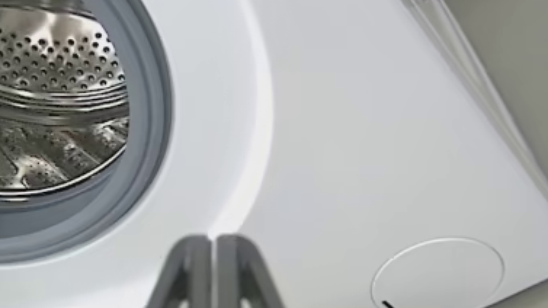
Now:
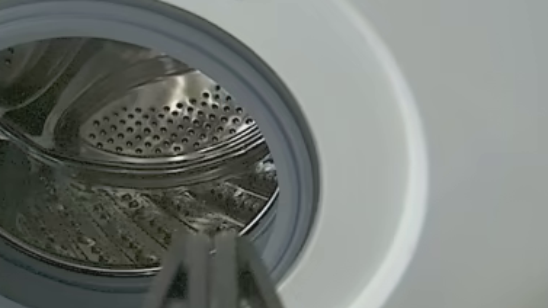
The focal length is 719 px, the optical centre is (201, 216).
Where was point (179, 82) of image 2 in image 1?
[48, 19]
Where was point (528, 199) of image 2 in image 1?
[332, 235]
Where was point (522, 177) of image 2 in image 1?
[334, 215]
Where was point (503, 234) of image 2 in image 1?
[301, 259]
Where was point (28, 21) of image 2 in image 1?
out of view
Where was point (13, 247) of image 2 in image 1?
out of view
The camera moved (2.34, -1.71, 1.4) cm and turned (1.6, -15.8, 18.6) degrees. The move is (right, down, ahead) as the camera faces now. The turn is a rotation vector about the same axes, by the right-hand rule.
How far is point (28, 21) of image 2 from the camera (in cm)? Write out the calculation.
Match in image 1: out of view, so can't triangulate
Estimated depth ~ 45.2 cm
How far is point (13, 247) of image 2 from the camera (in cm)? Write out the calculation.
Match in image 1: out of view, so can't triangulate
Estimated depth ~ 66.5 cm
